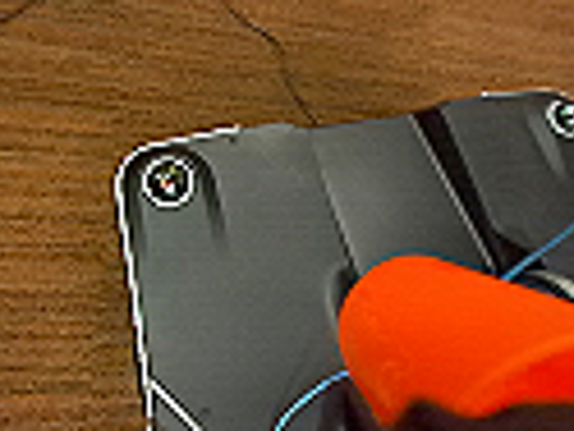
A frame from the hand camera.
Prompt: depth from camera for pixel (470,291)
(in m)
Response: Depth: 0.147 m.

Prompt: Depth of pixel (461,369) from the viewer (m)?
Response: Maybe 0.113 m.

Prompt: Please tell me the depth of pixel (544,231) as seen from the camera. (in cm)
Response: 52.1 cm from the camera.

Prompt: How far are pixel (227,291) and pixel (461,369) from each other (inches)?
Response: My estimate is 12.8 in.

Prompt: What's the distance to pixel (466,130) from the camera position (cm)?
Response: Roughly 55.1 cm from the viewpoint.

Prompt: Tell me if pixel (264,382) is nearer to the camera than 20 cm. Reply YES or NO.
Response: NO

